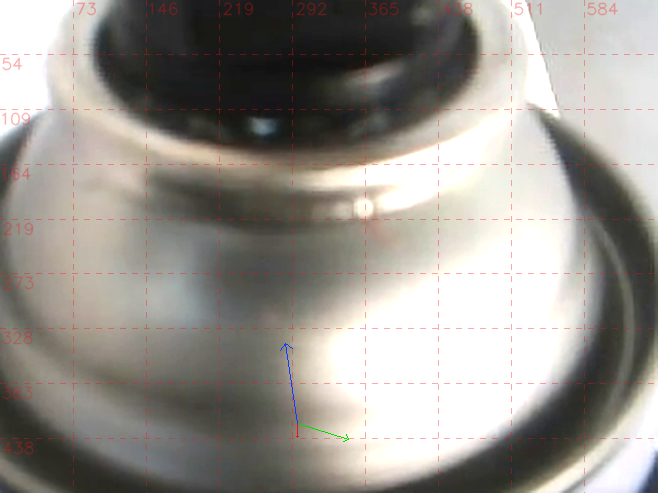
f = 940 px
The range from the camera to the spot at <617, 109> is 53.4 cm.
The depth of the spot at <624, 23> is 51.7 cm.
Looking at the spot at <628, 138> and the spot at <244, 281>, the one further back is the spot at <628, 138>.
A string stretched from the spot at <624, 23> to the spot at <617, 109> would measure 4.7 cm.
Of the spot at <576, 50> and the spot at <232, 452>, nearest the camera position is the spot at <232, 452>.
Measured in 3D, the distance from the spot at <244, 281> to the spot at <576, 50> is 49.8 cm.
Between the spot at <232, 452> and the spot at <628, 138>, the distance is 49.9 cm.
